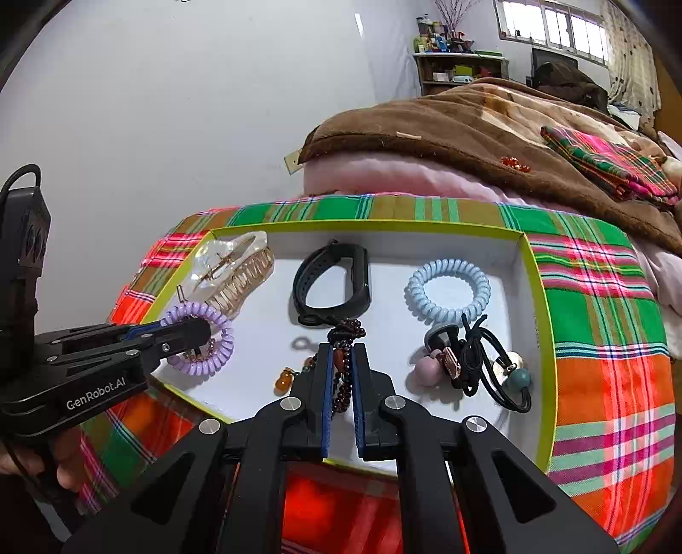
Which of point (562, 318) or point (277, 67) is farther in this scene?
point (277, 67)

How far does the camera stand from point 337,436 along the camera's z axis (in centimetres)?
12.1

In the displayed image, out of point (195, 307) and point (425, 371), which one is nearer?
point (425, 371)

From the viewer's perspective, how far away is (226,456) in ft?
0.199

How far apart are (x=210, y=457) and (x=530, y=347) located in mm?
152

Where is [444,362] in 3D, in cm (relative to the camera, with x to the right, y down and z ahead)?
(5.3, 3.8, 12.1)

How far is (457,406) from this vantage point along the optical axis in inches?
4.58

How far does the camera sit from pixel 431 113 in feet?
1.271

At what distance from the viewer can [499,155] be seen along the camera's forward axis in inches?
13.47

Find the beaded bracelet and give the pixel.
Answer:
(341, 375)

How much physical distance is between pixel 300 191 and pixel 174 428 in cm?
118.7

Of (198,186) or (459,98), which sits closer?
(459,98)

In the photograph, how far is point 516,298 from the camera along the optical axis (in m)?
0.143

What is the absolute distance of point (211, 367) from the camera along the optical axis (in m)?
0.158

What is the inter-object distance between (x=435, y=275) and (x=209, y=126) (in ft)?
3.130

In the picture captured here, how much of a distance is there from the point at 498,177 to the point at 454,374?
309 mm

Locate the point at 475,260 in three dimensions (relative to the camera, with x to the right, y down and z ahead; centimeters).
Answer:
(9.6, -1.8, 16.8)

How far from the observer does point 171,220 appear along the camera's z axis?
30.24 inches
